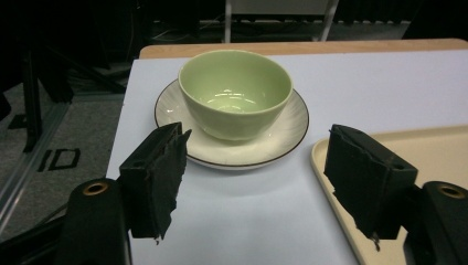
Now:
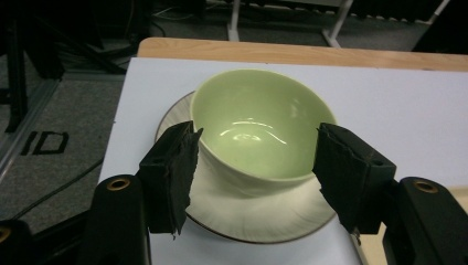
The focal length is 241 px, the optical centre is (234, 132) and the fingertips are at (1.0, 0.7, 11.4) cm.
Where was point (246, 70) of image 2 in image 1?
[223, 51]
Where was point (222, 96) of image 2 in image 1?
[204, 72]
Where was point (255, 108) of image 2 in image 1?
[234, 83]
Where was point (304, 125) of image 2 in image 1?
[277, 94]
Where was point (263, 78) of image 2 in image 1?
[238, 58]
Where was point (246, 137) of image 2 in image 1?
[228, 107]
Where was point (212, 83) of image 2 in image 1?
[193, 63]
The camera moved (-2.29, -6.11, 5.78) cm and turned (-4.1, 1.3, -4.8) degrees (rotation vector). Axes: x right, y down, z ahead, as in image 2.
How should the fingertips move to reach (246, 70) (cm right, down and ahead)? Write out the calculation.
Same point in image 1: (223, 51)
Lens distortion: small
Without the rotation = (223, 51) rotated by (4.1, -1.3, 4.8) degrees = (225, 30)
Disparity in y = 30 − 70 = -40 px
Pixels from centre = 30 − 132 = -102 px
Depth = (focal length × move down − pixels from centre × move ahead) / disparity = (241 × (-6.11) − (-102) × 5.78) / (-40) = (-1472.51 − (-589.56)) / (-40) = -882.95 / (-40) = 22.1 cm
Right of the camera = (x − centre x) × depth / focal length = (246 − 234) × 22.1 / 241 = 1.1 cm
Down from the camera = (y − centre y) × depth / focal length = (70 − 132) × 22.1 / 241 = -5.7 cm
From the fingertips = (right, down, depth) − fingertips = (1.1, -5.7, 22.1) − (1.0, 0.7, 11.4) = (0.1, -6.4, 10.7) cm
Would the fingertips close on that exact spot? no
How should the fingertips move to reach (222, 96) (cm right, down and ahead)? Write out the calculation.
Same point in image 1: (204, 72)
Lens distortion: small
Without the rotation = (204, 72) rotated by (4.1, -1.3, 4.8) degrees = (204, 51)
Disparity in y = 51 − 96 = -45 px
Pixels from centre = 51 − 132 = -81 px
Depth = (focal length × move down − pixels from centre × move ahead) / disparity = (241 × (-6.11) − (-81) × 5.78) / (-45) = (-1472.51 − (-468.18)) / (-45) = -1004.33 / (-45) = 22.3 cm
Right of the camera = (x − centre x) × depth / focal length = (222 − 234) × 22.3 / 241 = -1.1 cm
Down from the camera = (y − centre y) × depth / focal length = (96 − 132) × 22.3 / 241 = -3.3 cm
From the fingertips = (right, down, depth) − fingertips = (-1.1, -3.3, 22.3) − (1.0, 0.7, 11.4) = (-2.1, -4.0, 10.9) cm
Would the fingertips close on that exact spot? no
